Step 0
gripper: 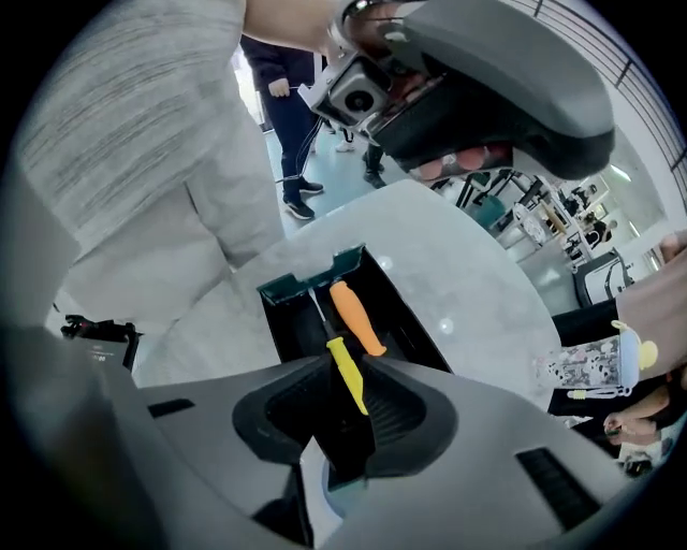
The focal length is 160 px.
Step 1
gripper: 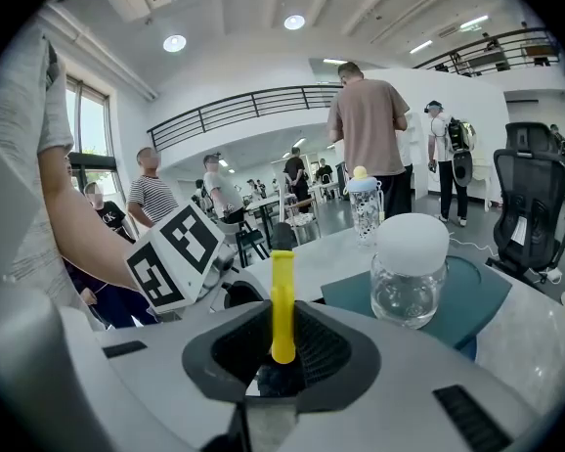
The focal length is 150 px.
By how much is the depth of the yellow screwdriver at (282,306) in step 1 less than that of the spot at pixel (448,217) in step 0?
228 millimeters.
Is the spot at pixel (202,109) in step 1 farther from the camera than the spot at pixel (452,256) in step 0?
Yep.
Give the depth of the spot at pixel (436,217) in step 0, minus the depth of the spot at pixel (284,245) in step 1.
209 millimeters.
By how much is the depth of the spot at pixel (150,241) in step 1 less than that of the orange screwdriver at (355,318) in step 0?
112 millimeters.
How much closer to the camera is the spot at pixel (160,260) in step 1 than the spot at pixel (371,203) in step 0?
224 millimeters.
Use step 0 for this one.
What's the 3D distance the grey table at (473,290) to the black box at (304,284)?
303 millimeters.
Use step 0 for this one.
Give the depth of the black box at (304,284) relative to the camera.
190 millimeters.
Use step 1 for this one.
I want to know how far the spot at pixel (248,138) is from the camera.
3757 millimeters.
